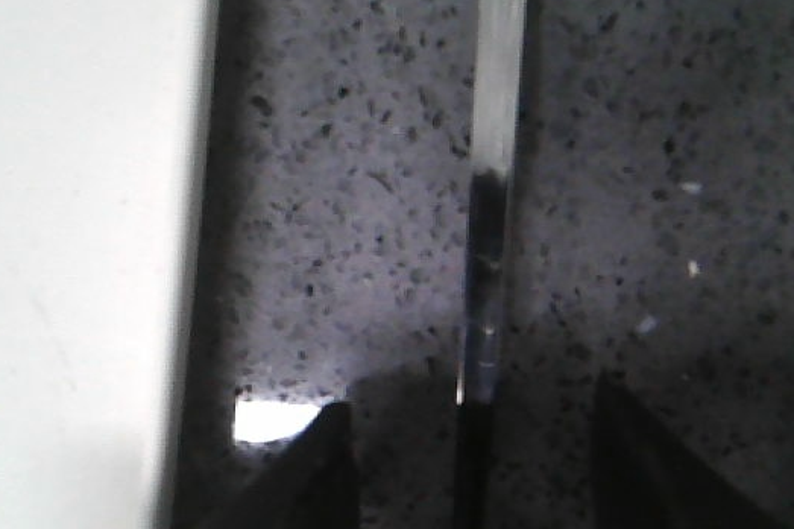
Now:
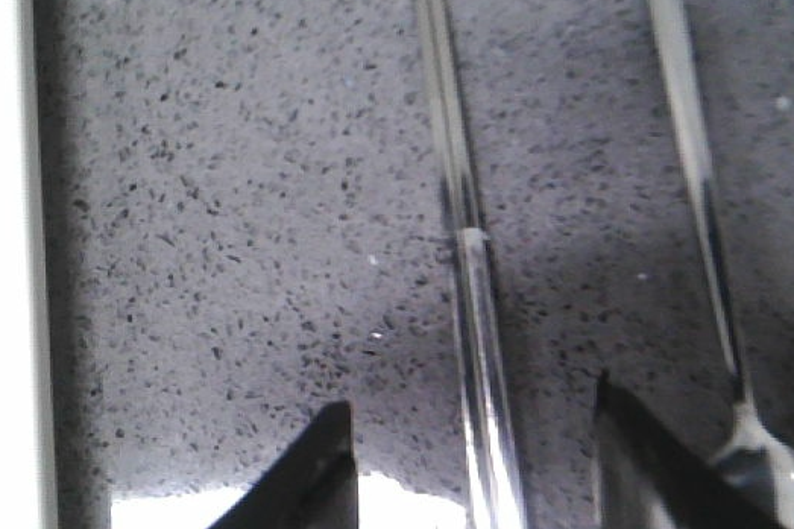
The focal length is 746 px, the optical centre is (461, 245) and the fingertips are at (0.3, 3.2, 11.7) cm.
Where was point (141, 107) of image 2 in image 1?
out of view
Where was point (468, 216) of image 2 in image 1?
out of view
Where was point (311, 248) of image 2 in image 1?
[602, 230]
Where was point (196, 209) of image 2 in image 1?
[435, 142]
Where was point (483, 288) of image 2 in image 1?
out of view
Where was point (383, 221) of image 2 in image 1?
[720, 208]
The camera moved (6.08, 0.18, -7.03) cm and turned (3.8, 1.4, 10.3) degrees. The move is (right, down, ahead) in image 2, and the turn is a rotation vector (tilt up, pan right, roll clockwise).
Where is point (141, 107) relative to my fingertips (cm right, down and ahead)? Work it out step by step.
In image 1: out of view, so can't triangulate
Depth: about 20.4 cm
Right of the camera = (x - centre x) * depth / focal length = (141 - 461) * 20.4 / 746 = -8.8 cm
Down from the camera = (y - centre y) * depth / focal length = (107 - 245) * 20.4 / 746 = -3.8 cm
Offset = (right, down, depth) - fingertips = (-8.8, -3.8, 20.4) - (0.3, 3.2, 11.7) = (-9.1, -7.0, 8.7) cm
Between the fingers? no
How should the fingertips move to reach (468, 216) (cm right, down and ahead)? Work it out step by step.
In image 1: out of view, so can't triangulate
Depth: about 19.5 cm
Right of the camera = (x - centre x) * depth / focal length = (468 - 461) * 19.5 / 746 = 0.2 cm
Down from the camera = (y - centre y) * depth / focal length = (216 - 245) * 19.5 / 746 = -0.8 cm
Offset = (right, down, depth) - fingertips = (0.2, -0.8, 19.5) - (0.3, 3.2, 11.7) = (-0.1, -4.0, 7.8) cm
Between the fingers? no
